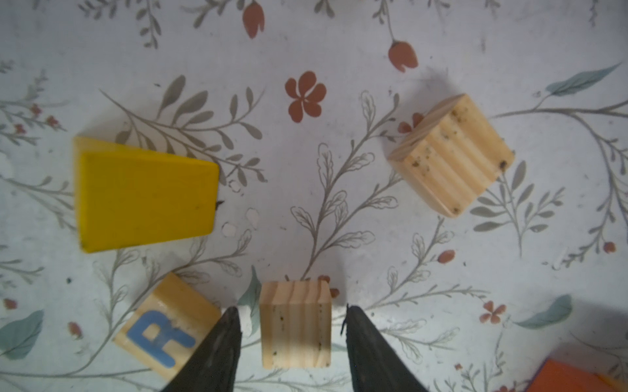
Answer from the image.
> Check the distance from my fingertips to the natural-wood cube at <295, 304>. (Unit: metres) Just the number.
0.014
